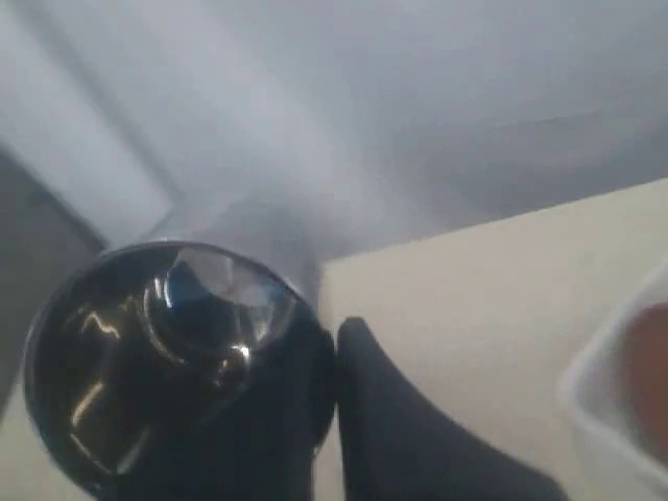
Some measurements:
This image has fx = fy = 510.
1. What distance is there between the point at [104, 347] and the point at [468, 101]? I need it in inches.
26.4
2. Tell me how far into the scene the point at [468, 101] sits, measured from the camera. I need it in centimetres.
73.1
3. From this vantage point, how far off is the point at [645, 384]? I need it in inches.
12.4
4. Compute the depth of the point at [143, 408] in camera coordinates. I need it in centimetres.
14.8
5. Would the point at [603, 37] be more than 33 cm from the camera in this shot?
yes
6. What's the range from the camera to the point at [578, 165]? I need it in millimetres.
825
